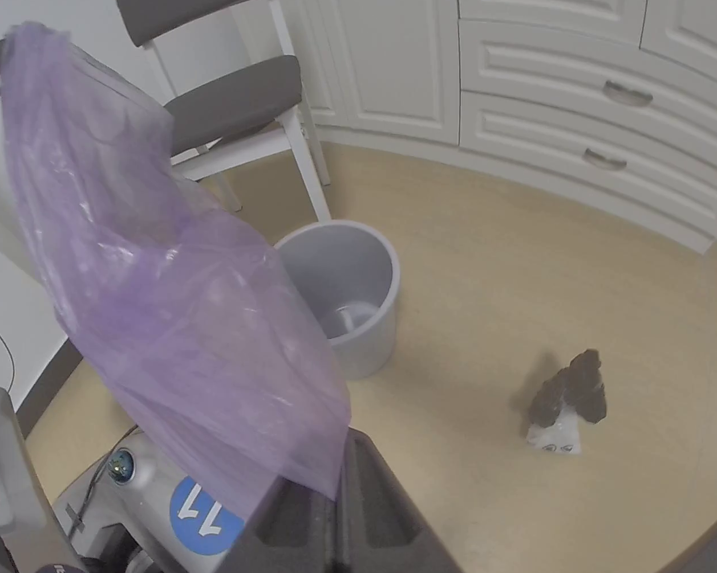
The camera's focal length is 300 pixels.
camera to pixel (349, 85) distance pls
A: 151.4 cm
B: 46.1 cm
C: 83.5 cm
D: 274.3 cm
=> C: 83.5 cm
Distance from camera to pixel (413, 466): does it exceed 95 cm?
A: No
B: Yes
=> A: No
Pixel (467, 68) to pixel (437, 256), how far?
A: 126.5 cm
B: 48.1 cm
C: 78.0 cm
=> B: 48.1 cm
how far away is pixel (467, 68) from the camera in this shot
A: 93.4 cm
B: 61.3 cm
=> B: 61.3 cm
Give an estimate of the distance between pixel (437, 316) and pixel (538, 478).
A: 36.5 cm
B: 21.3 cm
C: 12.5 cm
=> A: 36.5 cm
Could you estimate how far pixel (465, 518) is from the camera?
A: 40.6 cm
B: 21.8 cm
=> A: 40.6 cm
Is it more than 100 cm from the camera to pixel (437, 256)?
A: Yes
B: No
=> B: No
